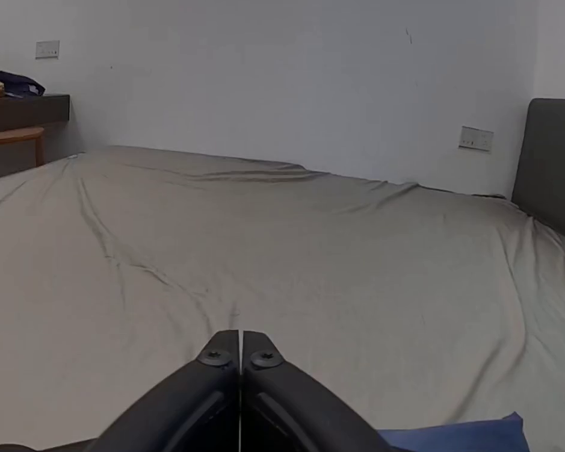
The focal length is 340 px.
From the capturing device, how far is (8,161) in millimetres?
1223

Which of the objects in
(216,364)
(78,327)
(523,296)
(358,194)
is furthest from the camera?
(358,194)

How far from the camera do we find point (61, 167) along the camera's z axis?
106.4cm

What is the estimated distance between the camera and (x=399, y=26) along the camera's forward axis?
4.128 feet

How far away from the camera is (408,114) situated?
1.391 metres

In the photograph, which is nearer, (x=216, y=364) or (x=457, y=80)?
(x=216, y=364)

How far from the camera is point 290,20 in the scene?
1.283 meters

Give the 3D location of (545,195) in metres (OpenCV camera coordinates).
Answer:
(1.098, -0.086, 1.167)

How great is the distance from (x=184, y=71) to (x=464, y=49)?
50.28 inches

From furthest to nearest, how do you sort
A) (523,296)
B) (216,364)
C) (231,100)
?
1. (231,100)
2. (523,296)
3. (216,364)

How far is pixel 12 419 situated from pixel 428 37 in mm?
1702

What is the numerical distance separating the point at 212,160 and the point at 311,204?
569 mm

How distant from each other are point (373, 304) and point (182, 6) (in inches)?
56.94

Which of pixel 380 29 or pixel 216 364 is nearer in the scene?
pixel 216 364

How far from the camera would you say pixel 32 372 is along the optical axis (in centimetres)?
30.6

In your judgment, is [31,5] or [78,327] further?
[31,5]

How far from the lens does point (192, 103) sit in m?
1.437

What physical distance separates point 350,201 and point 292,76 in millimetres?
632

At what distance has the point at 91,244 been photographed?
23.88 inches

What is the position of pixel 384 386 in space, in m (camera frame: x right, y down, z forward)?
(0.131, 0.203, 0.398)

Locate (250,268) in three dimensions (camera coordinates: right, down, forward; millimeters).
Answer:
(-59, 80, 635)

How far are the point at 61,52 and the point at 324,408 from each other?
6.447 ft

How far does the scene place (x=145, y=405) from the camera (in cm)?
6.7
